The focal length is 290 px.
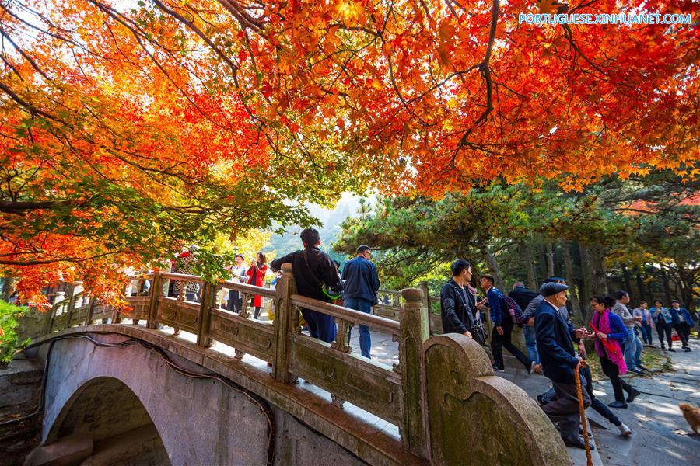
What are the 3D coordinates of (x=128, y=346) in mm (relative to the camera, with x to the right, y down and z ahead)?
(-5266, 2693, 6852)

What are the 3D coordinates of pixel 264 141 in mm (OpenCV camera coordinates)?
(-2303, -2471, 7785)

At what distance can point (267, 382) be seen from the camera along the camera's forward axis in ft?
12.5

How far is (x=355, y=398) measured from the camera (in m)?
3.06

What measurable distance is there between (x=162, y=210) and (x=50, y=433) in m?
12.0

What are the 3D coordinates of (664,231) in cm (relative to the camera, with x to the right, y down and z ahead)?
(972, -4, 889)

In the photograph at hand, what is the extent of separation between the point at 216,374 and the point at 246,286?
149 cm

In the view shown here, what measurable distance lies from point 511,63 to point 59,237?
374 inches

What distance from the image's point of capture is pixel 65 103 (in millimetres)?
4051

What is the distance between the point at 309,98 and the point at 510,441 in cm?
500

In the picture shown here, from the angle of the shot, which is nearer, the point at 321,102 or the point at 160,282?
the point at 321,102

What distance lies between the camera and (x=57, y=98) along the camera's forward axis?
13.8ft

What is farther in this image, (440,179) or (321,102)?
(440,179)

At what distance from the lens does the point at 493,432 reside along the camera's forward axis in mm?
1949

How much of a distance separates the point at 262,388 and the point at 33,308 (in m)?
20.1

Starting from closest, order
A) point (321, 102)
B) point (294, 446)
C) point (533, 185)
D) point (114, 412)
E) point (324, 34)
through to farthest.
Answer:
point (294, 446) < point (324, 34) < point (321, 102) < point (533, 185) < point (114, 412)

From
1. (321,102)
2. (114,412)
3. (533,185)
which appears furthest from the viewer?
(114,412)

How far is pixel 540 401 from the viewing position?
4152mm

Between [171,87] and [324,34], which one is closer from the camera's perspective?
[324,34]

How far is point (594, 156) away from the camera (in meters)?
5.73

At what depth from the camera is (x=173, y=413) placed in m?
5.28

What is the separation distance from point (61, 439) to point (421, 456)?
44.8 feet

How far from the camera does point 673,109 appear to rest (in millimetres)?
4586
